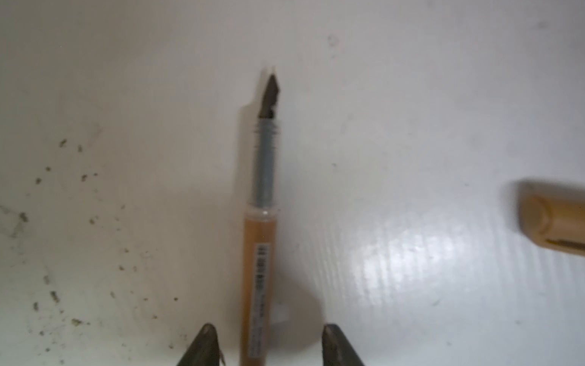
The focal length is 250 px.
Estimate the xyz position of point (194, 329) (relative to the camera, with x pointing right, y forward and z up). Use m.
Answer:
(-0.041, 0.099, -0.057)

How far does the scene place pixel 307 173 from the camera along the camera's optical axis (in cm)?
8.9

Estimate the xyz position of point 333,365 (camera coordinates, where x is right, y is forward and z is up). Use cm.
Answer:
(1.3, 7.9, -5.4)

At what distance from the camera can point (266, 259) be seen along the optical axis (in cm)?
9.0

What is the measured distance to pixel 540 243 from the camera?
8.9 cm

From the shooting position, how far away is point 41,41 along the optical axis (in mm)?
83

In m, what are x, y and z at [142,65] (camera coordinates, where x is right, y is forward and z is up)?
(-0.052, 0.084, 0.038)

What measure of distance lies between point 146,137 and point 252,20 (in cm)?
5.2

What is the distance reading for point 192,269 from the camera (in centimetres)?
9.5

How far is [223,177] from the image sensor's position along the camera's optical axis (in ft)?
0.29

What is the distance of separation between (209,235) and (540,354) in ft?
0.43

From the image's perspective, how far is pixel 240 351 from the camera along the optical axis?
0.317 feet

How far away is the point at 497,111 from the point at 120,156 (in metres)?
0.13

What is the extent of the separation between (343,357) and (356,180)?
0.170 feet

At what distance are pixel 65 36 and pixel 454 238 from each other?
150mm

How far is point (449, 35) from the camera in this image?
0.08 metres

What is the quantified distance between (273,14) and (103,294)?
0.12 m

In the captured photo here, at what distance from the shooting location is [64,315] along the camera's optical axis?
0.318 feet
